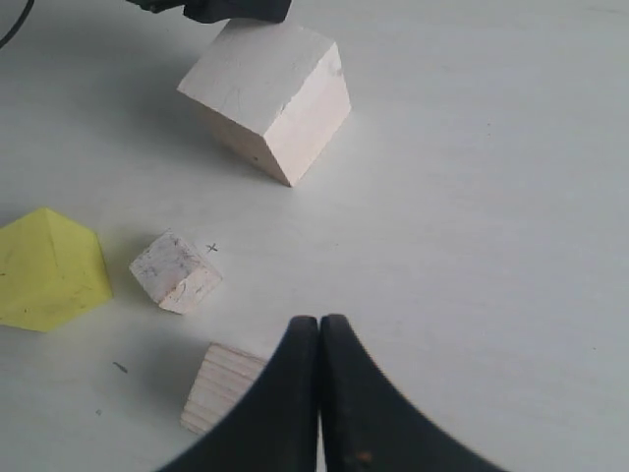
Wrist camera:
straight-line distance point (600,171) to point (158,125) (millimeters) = 344
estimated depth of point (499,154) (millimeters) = 348
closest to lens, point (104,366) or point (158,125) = point (104,366)
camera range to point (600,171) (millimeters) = 329
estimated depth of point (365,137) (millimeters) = 376
